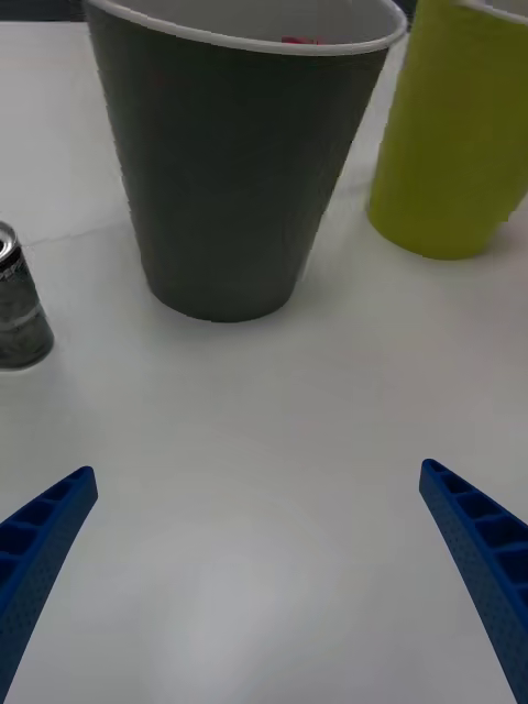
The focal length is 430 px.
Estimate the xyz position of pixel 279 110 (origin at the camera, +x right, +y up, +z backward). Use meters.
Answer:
(0.010, 0.135, -0.237)

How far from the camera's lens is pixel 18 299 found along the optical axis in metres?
0.29

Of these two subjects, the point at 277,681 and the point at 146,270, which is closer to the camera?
the point at 277,681

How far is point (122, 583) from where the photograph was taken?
25.8 centimetres

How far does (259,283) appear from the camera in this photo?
36.4 centimetres

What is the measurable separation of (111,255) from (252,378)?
7.79 inches

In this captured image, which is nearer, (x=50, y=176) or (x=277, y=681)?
(x=277, y=681)

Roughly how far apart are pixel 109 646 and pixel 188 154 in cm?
29.0

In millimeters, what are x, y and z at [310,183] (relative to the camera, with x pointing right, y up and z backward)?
(33, 116, -293)

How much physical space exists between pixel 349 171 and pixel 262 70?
419mm

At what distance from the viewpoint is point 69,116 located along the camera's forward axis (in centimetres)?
58.1

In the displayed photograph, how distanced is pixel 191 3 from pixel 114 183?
223mm

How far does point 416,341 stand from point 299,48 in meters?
0.28

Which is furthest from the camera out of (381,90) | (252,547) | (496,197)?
(381,90)

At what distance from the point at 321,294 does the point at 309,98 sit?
221 mm

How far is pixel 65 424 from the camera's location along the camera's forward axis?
31.6cm

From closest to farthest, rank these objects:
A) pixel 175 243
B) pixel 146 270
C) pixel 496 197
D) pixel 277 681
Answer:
pixel 277 681 < pixel 175 243 < pixel 146 270 < pixel 496 197

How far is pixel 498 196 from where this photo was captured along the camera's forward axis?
0.43m

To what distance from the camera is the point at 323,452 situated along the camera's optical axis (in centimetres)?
32.9

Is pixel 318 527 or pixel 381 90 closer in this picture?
pixel 318 527

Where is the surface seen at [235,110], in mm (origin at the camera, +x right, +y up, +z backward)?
(-14, 134, -236)

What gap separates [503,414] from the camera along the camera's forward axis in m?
0.37

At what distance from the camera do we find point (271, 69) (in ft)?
0.71
